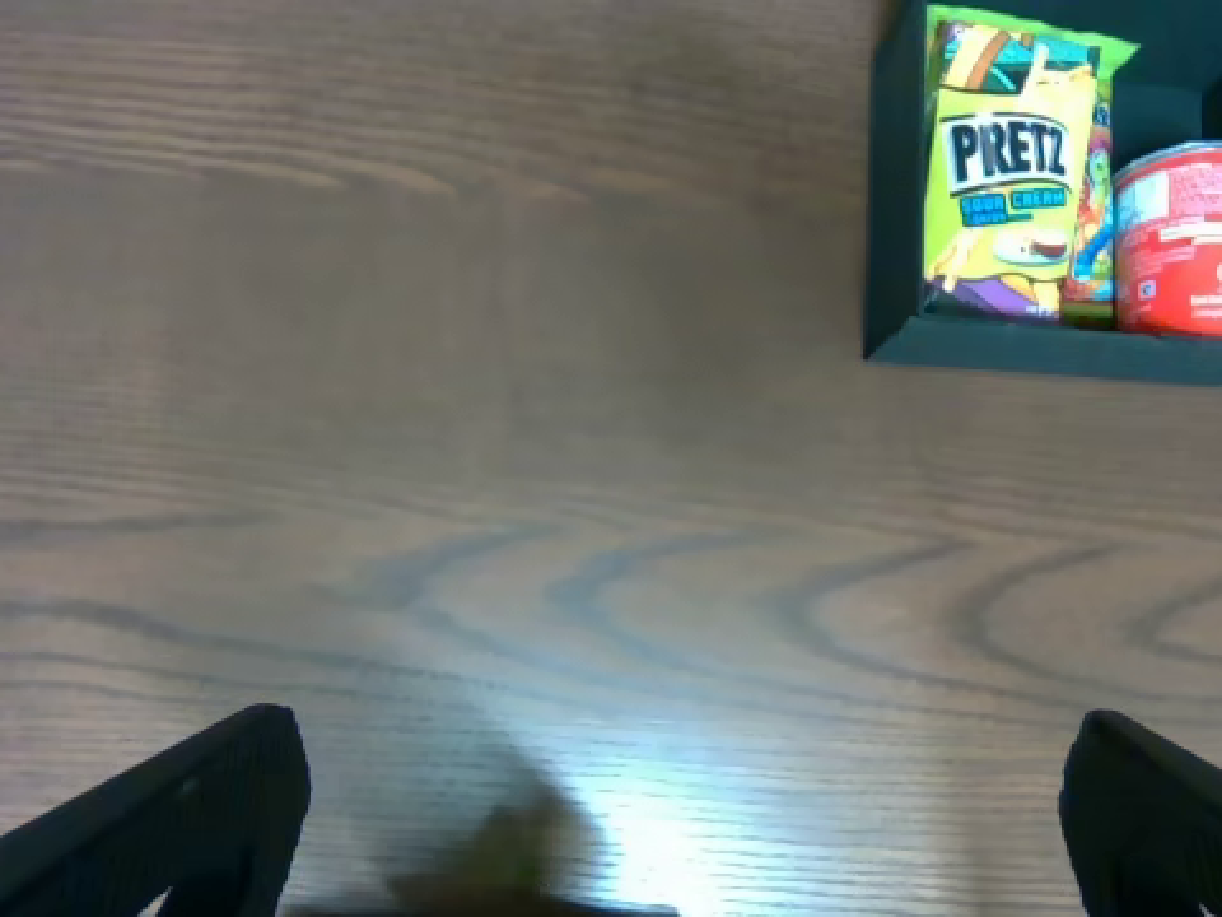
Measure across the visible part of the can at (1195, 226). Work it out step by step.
Actual span: about 9.6 cm
Edge pixels: (1195, 143), (1195, 334)
Apparent span = 334 - 143 = 191 px
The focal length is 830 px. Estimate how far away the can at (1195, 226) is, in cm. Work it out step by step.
Depth = focal length * actual span / apparent span = 830 * 9.6 / 191 = 41.7 cm
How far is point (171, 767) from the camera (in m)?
0.075
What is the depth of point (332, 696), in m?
0.418
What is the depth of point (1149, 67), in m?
0.464
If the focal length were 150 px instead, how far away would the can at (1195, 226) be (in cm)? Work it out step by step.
Depth = focal length * actual span / apparent span = 150 * 9.6 / 191 = 7.5 cm
